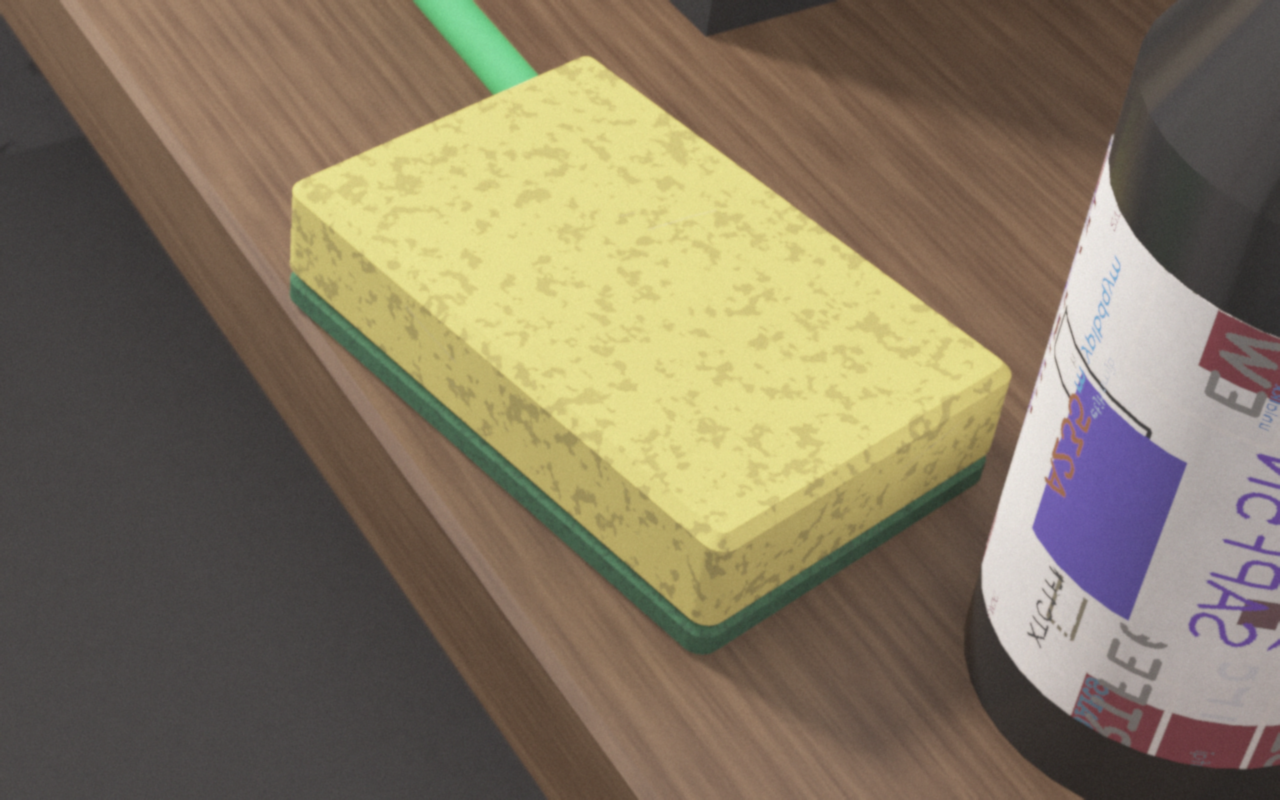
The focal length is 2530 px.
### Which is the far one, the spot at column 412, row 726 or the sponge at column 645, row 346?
the spot at column 412, row 726

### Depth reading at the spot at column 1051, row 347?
367 millimetres

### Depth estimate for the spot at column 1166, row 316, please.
332 millimetres

